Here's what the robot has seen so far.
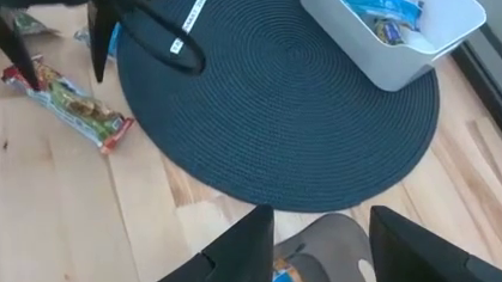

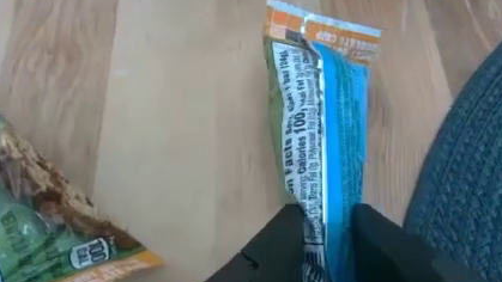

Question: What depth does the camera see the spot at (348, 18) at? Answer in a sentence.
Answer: The distance from the camera to the spot at (348, 18) is 0.161 meters.

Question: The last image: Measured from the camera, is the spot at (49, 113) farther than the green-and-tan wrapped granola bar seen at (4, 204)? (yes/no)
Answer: Yes

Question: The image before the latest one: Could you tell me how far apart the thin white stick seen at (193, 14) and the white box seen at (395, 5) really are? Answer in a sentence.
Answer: Taking depth into account, the thin white stick seen at (193, 14) and the white box seen at (395, 5) are 0.246 meters apart.

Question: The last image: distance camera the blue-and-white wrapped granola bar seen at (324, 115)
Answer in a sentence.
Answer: The blue-and-white wrapped granola bar seen at (324, 115) is at a depth of 0.112 meters.

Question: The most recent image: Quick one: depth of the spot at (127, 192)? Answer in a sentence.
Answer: Along the camera's viewing axis, the spot at (127, 192) is 0.141 meters out.

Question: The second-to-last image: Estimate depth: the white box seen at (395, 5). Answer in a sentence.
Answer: The distance from the camera to the white box seen at (395, 5) comes out to 0.471 meters.

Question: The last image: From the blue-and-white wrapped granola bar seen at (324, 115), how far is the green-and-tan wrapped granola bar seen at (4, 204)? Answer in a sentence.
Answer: The vector from the blue-and-white wrapped granola bar seen at (324, 115) to the green-and-tan wrapped granola bar seen at (4, 204) has a length of 0.095 meters.

